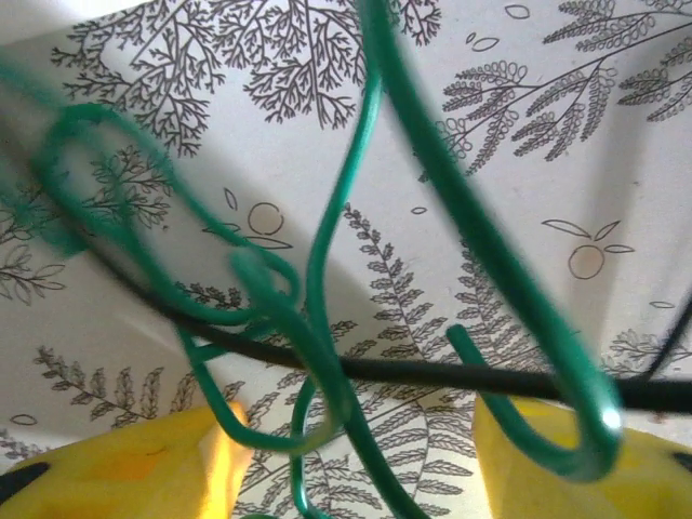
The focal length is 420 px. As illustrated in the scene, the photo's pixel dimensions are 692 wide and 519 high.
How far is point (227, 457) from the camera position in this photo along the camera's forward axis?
3.17 inches

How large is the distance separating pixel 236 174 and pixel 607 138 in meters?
0.08

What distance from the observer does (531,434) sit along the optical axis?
0.07 m

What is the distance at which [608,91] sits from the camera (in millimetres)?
94

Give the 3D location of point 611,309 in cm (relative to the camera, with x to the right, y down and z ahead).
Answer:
(6.1, 1.2, 9.7)

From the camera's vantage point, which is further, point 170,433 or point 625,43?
point 625,43

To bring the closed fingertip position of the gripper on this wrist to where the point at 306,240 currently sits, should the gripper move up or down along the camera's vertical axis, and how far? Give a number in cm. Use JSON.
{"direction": "up", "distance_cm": 3.9}

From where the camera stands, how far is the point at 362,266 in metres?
0.09

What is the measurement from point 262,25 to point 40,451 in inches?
4.08

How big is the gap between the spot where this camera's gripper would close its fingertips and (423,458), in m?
0.02

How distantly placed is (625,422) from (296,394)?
3.05 inches

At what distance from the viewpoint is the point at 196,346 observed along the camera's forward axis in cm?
9.1

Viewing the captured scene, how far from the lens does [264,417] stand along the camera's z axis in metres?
0.09

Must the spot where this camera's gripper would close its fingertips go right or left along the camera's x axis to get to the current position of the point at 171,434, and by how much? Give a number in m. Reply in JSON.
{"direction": "left", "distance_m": 0.033}

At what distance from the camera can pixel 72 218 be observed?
0.290ft

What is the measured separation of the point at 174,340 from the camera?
91 mm

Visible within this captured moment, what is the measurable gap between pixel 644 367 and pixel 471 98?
74 millimetres

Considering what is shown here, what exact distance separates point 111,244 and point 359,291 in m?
0.05

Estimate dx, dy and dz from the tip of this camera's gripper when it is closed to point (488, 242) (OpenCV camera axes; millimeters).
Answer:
(29, -38, 1)

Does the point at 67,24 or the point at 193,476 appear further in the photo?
the point at 67,24

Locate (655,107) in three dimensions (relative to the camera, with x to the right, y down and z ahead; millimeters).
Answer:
(70, -35, 95)

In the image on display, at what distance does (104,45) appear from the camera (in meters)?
0.09

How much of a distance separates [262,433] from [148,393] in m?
0.03

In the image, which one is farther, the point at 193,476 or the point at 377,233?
the point at 377,233

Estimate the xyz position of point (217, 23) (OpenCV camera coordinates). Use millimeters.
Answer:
(-28, -50, 88)
